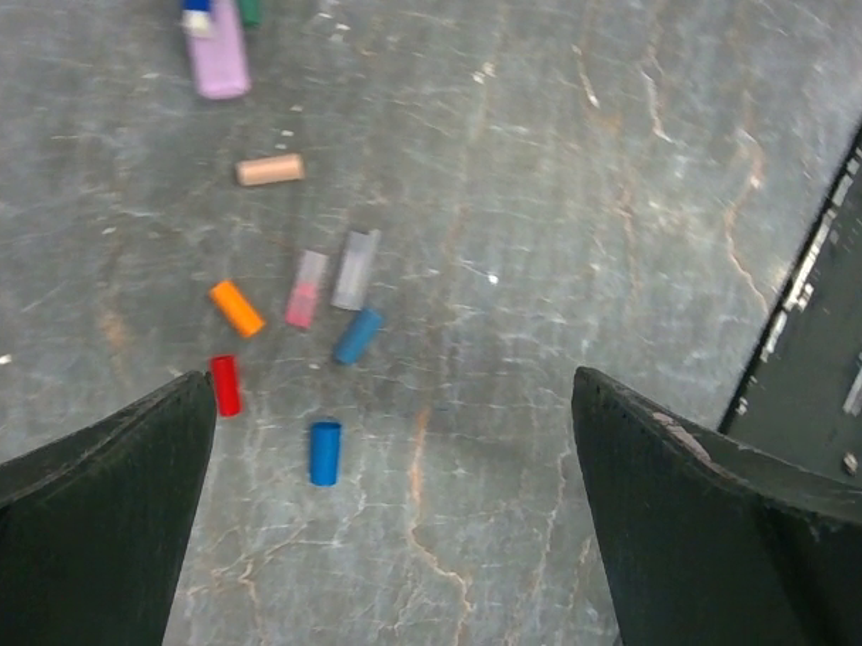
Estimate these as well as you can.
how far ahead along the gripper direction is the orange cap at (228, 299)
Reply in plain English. Looks like 12.0 cm.
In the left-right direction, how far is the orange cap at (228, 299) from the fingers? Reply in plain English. 8.3 cm to the left, more or less.
